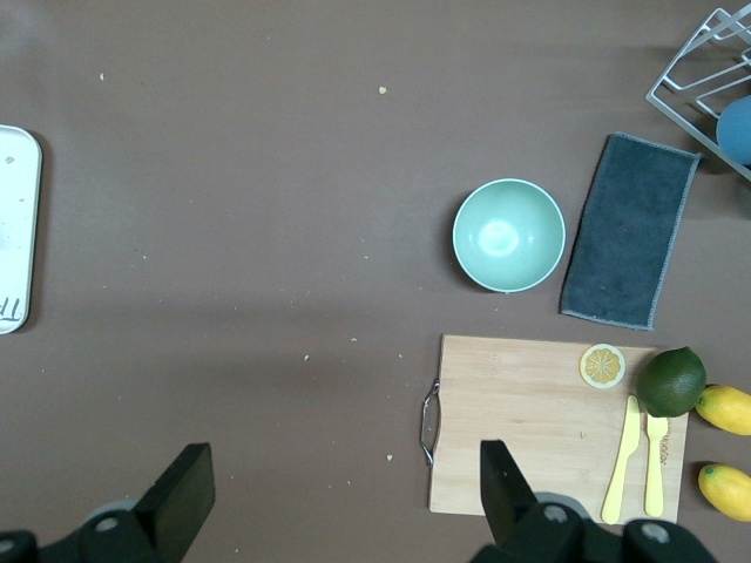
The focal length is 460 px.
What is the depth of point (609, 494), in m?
0.585
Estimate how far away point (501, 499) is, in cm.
12.1
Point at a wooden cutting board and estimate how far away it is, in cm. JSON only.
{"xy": [520, 393], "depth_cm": 57.8}
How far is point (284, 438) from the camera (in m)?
0.596
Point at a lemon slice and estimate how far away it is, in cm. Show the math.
Location: (601, 364)
Edge pixels: (580, 366), (624, 366)
Size in the image = 624 − 580 = 44 px
Real size ≈ 5.7 cm
Distance from the camera = focal length × real size / size in the image = 460 × 5.7 / 44 = 59.6 cm
